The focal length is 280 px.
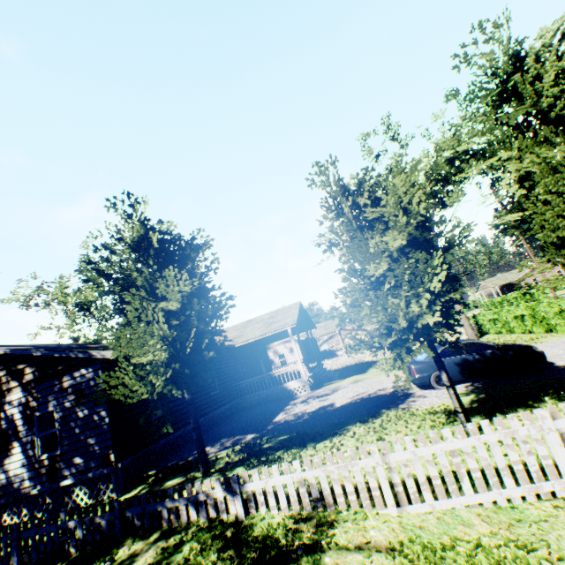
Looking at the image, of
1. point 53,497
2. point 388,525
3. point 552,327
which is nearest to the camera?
point 388,525

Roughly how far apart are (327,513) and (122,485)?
308 inches

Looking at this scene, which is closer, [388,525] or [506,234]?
[388,525]

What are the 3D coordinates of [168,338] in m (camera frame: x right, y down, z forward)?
(-2.94, 1.44, 7.27)

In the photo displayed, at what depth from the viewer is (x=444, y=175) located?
27922 millimetres

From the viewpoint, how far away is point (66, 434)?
9891 mm

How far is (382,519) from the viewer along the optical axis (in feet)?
15.2

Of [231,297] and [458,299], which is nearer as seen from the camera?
[458,299]

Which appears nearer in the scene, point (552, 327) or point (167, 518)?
point (167, 518)

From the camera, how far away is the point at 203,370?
8.16 meters

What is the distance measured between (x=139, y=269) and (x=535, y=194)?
10.8m

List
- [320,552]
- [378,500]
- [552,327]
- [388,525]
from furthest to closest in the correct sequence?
[552,327]
[378,500]
[388,525]
[320,552]

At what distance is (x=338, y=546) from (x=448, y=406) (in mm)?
6051

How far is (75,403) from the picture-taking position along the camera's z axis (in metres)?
10.0

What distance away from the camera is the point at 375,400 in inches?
464

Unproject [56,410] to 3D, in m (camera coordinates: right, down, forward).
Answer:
(-8.14, 4.62, 10.16)

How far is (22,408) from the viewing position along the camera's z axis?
10539mm

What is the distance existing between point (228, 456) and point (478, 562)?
6.52 metres

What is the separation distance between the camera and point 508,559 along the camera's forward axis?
363 centimetres

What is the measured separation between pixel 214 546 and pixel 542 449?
5555 mm

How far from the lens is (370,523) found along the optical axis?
4.61 m

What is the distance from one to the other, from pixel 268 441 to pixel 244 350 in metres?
14.5

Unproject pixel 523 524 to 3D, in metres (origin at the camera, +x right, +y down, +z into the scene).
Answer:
(3.49, 3.51, 4.09)
